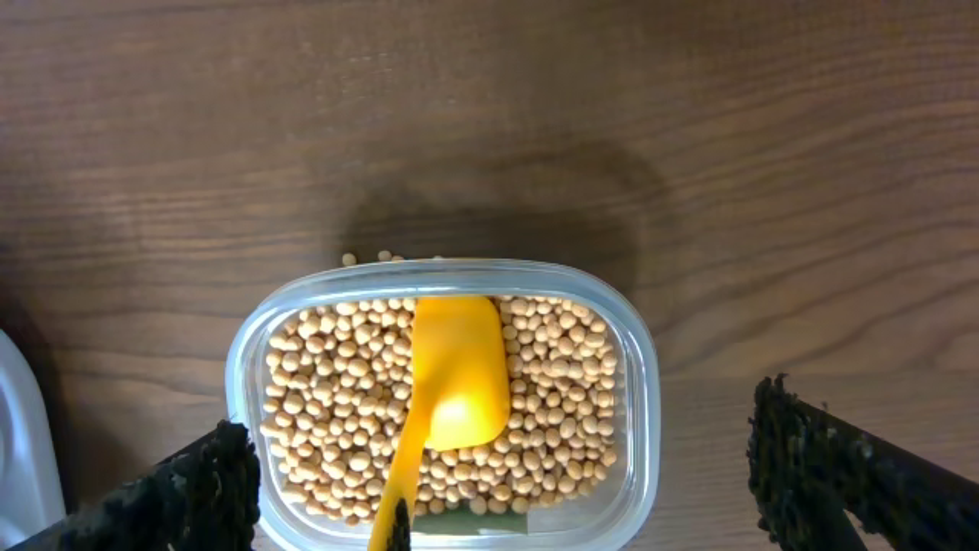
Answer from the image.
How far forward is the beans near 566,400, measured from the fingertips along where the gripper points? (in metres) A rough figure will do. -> 0.09 m.
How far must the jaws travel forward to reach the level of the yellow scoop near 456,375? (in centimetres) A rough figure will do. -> 8 cm.
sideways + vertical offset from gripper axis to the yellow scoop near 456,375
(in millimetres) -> Left: 11 mm; down: 38 mm.
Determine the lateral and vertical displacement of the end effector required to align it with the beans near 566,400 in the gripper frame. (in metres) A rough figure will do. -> Right: 0.03 m; down: 0.06 m.
